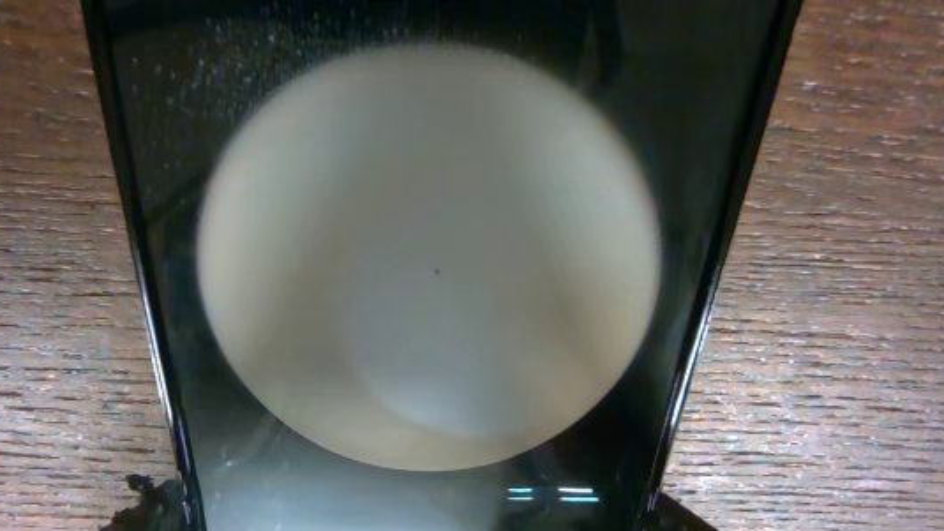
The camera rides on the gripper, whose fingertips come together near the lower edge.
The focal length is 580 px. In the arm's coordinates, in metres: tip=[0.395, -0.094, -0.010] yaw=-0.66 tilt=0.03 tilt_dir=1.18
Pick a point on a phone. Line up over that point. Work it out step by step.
Phone: at (427, 265)
Where the gripper would land: (422, 521)
Gap right in the image ≈ 0.001 m
Gap up in the image ≈ 0.046 m
Image right, in the arm's axes = (cos(yaw), sin(yaw)) = (cos(-0.66), sin(-0.66)) = (0.790, -0.613)
Image up, in the arm's axes = (-sin(yaw), cos(yaw)) = (0.613, 0.790)
Move = gap right * image right + gap up * image up = 0.001 * (0.790, -0.613) + 0.046 * (0.613, 0.790) = (0.029, 0.036) m
New position = tip + move = (0.395, -0.094) + (0.029, 0.036) = (0.424, -0.058) m
Distance to move = sqrt(0.029^2 + 0.036^2) = 0.046 m
Lined up already (within 0.02 m)? 0.046 >= 0.02, so no
